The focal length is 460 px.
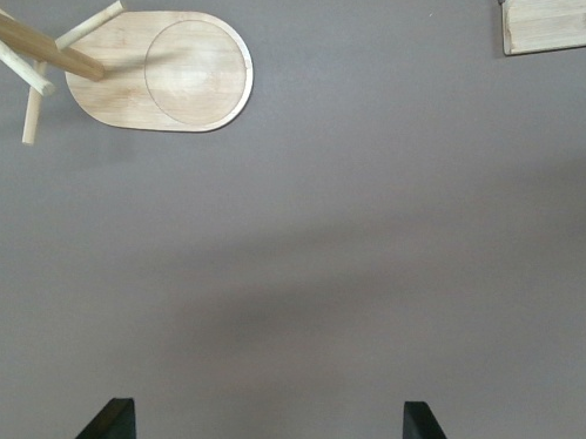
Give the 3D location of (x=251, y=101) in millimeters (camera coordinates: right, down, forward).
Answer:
(-50, -142, 558)

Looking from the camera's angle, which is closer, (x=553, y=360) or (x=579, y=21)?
(x=579, y=21)

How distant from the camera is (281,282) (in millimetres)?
598

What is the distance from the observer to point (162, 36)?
0.533 meters

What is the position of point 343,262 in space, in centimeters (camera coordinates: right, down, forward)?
(6.7, 5.7, 59.9)

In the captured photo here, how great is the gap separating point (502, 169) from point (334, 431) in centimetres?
43.0

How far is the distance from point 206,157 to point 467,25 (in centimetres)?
35.8

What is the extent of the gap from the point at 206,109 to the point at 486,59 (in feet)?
1.148

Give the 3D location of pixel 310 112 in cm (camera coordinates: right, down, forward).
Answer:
(2.2, -13.1, 56.4)

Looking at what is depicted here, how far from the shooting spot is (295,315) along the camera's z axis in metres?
0.607

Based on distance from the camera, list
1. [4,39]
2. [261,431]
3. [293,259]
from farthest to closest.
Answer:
[261,431] > [293,259] > [4,39]

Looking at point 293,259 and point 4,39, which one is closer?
point 4,39

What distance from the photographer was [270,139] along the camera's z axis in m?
0.566

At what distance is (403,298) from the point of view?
612 millimetres

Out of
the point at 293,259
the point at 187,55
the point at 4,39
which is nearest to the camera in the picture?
the point at 4,39

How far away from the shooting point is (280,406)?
0.630m

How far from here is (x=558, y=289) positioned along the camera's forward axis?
62.2 cm

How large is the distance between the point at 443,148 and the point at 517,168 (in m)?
0.104

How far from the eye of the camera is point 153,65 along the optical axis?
0.538 meters

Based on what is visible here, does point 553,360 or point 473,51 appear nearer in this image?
point 473,51

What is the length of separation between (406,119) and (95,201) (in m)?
0.401

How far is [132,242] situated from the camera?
0.579m

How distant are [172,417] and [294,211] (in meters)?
0.335
